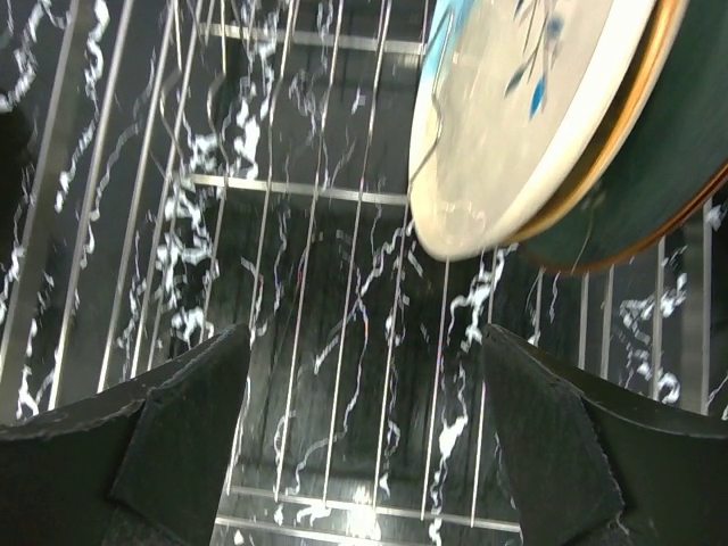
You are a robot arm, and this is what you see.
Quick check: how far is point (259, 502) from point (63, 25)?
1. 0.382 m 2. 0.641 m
1
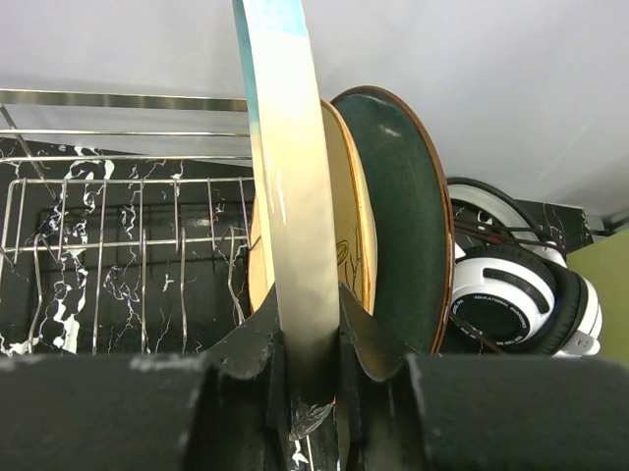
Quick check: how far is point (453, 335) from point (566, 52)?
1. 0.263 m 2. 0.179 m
1
